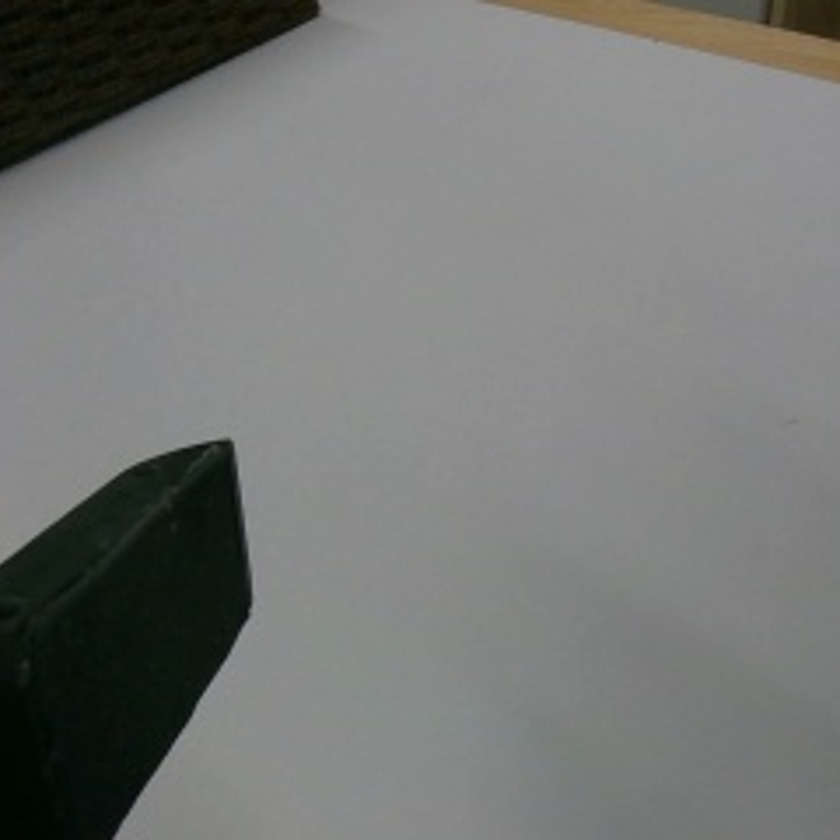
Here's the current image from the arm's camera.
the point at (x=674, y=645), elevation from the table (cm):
0.0
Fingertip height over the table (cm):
9.6
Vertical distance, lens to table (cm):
18.5
